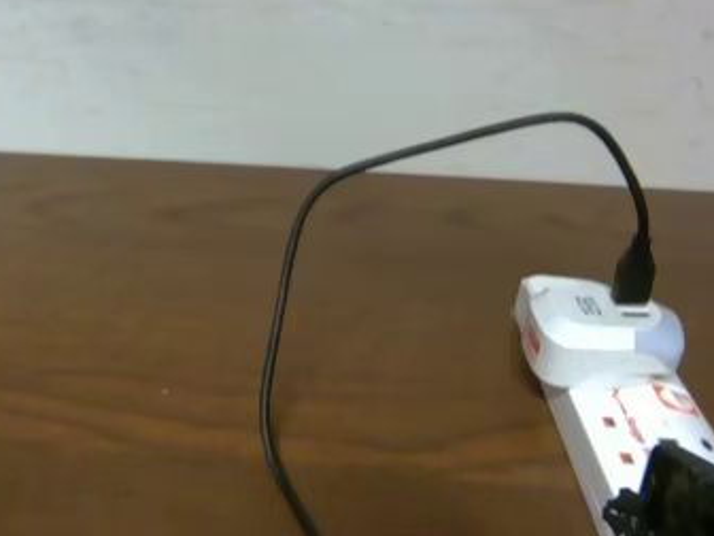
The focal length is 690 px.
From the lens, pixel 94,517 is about 11.0 inches away.
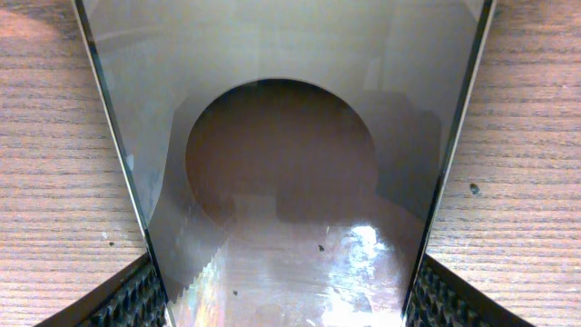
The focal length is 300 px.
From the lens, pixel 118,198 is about 3.3 inches away.
